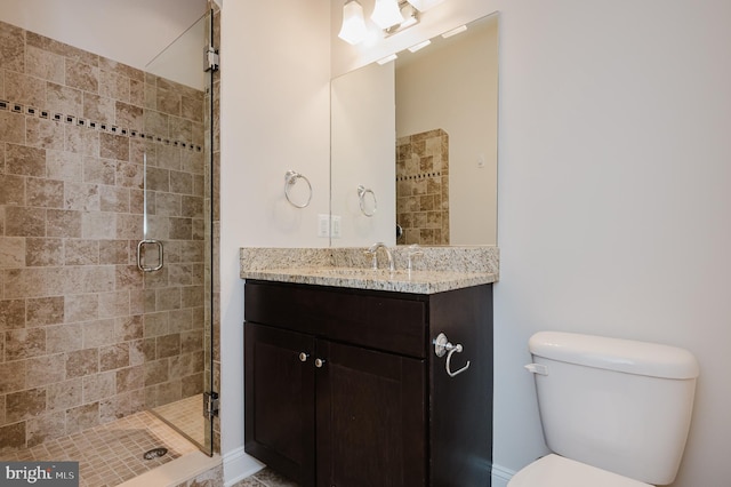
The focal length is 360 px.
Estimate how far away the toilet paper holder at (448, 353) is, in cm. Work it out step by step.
Edges: (439, 333), (462, 372)
Actual size ≈ 14.0 cm
Size in pixels = √((462 - 439)² + (372 - 333)²) = 45 px
Distance from the camera = focal length × actual size / size in pixels = 360 × 14.0 / 45 = 112.0 cm
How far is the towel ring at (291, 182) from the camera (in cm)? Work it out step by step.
Edges: (298, 172), (298, 208)
Actual size ≈ 18.5 cm
Size in pixels = 208 - 172 = 36 px
Distance from the camera = focal length × actual size / size in pixels = 360 × 18.5 / 36 = 185.0 cm
